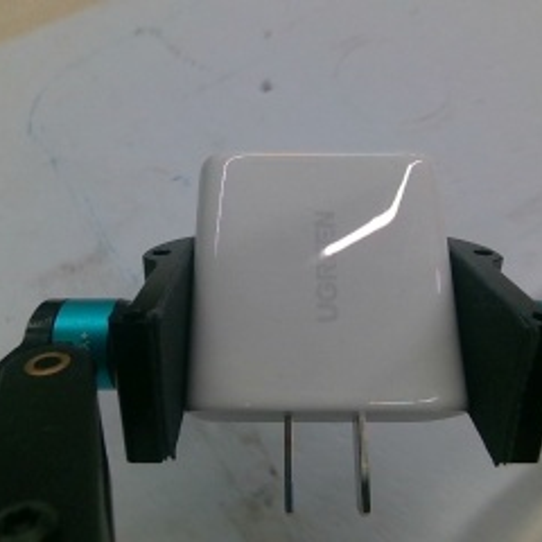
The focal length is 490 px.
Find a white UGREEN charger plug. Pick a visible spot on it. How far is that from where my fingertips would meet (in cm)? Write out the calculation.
Where the fingertips would meet: at (315, 303), depth ≈ 11.4 cm
White UGREEN charger plug: at (324, 339), depth ≈ 9.3 cm
Ahead = object depth - fingertip depth = 9.3 - 11.4 = -2.1 cm
Right of the fingertips ≈ 0.0 cm
Down from the fingertips ≈ 0.6 cm
Distance = √(ahead² + right² + down²) = √((-2.1)² + 0.0² + 0.6²) = 2.2 cm
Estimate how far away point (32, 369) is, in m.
0.07
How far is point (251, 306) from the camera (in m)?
0.10
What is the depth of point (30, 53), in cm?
25.3
